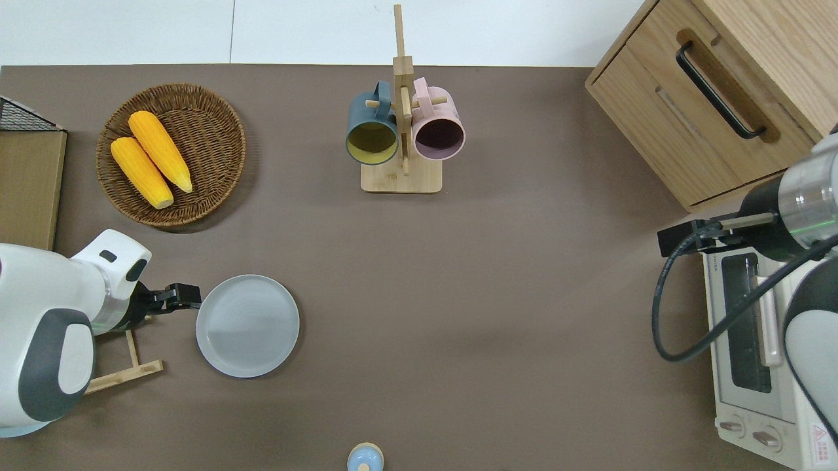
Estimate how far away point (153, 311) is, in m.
0.658
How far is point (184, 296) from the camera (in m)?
0.661
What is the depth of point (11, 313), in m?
0.420
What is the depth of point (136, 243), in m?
0.579
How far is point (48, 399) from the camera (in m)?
0.433
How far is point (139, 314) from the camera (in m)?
0.614
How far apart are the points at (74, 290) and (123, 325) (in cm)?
12.8
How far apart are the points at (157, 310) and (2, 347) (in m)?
0.247
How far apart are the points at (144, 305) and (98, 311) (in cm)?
9.0
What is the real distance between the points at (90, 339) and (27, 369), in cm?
6.5
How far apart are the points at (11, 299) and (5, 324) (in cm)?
2.3
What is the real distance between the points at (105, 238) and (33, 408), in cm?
21.7
